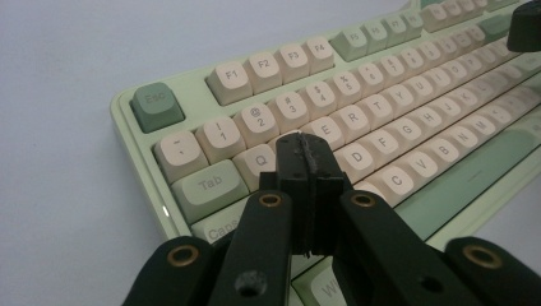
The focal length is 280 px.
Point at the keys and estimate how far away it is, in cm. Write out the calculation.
Position in the image: (332, 128)
Endpoints: (312, 121), (343, 141)
Apparent size = √((343 − 312)² + (141 − 121)²) = 37 px
Actual size ≈ 1.8 cm
Distance = focal length × actual size ÷ apparent size = 280 × 1.8 ÷ 37 = 13.6 cm
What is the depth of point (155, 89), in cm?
12.2
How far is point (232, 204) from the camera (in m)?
0.113
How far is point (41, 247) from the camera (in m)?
0.118
